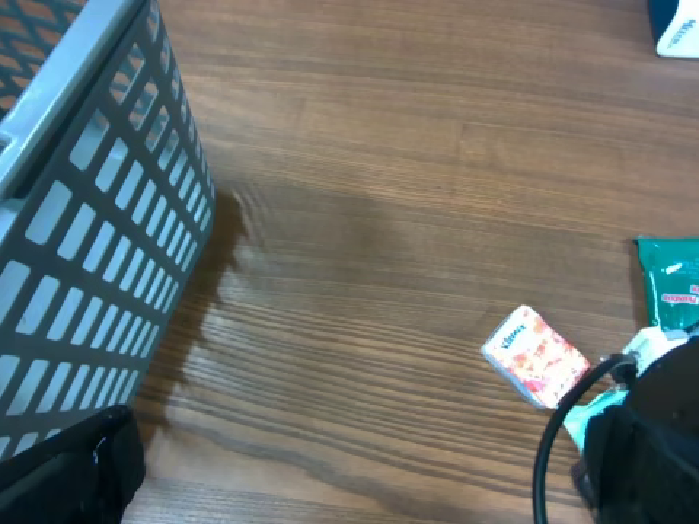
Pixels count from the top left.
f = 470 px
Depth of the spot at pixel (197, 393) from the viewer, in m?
0.409 metres.
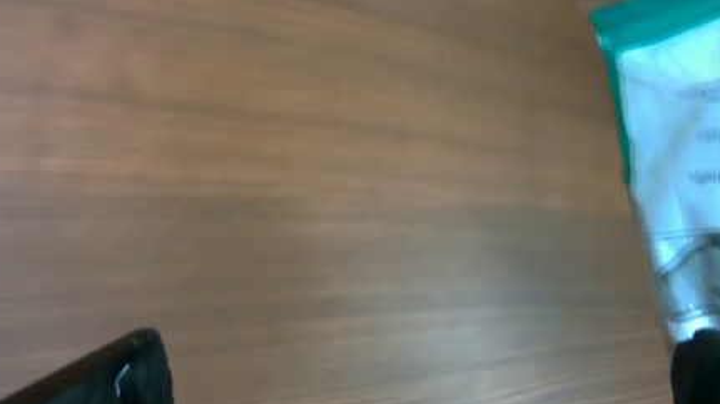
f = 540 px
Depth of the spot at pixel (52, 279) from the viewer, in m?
0.298 metres.
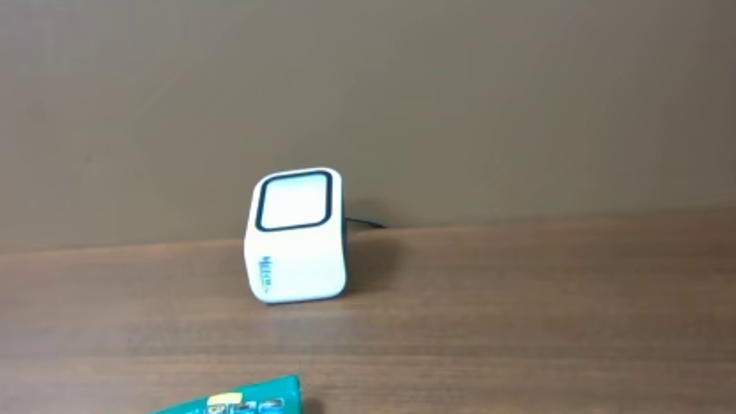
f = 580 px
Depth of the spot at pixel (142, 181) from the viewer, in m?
0.672 metres.
